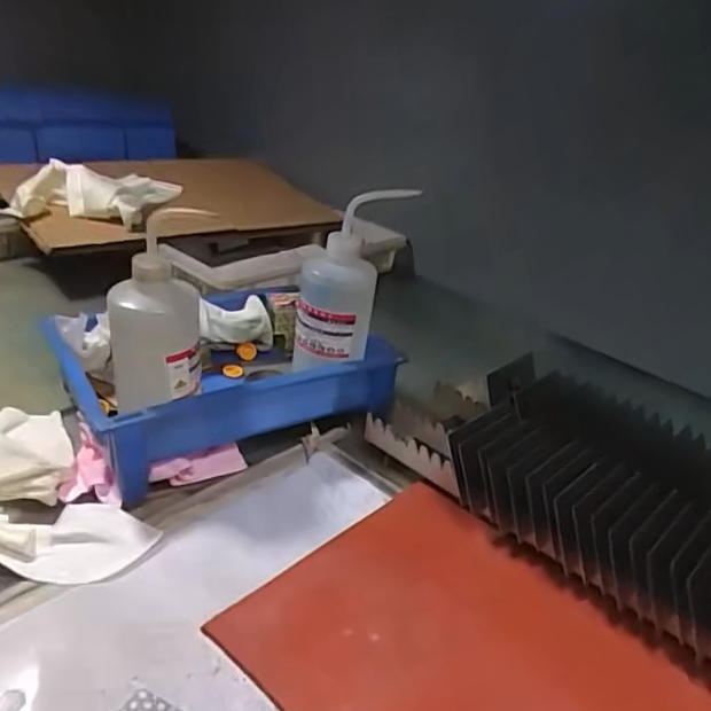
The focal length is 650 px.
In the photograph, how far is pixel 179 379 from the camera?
539 mm

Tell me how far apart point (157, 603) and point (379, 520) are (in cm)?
19.3

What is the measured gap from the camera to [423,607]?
0.469 metres

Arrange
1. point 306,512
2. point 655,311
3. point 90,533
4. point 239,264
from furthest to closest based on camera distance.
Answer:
point 239,264
point 655,311
point 306,512
point 90,533

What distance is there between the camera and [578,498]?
0.478 metres

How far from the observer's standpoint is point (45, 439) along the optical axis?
62.0 centimetres

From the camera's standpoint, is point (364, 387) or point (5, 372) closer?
point (364, 387)

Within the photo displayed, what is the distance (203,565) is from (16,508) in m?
0.171

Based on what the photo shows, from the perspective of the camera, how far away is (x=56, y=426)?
2.109ft

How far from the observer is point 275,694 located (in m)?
0.411

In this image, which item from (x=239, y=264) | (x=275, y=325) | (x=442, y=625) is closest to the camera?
(x=442, y=625)

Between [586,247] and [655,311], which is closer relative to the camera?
[586,247]

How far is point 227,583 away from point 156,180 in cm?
85.1

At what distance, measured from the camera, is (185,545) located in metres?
0.516

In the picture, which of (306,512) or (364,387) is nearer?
(306,512)

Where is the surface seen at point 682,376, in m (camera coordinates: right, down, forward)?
(0.503, 0.033, 1.001)

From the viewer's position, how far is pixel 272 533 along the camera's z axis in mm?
543

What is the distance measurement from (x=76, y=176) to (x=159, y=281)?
1.992 ft

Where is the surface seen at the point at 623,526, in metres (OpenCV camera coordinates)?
(0.185, 0.119, 0.451)

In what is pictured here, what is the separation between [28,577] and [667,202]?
0.744 m

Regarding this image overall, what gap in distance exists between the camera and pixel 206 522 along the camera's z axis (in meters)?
0.545

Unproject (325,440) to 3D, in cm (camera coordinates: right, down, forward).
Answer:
(-3.1, 8.7, 66.3)

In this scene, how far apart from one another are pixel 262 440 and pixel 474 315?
37.1 cm
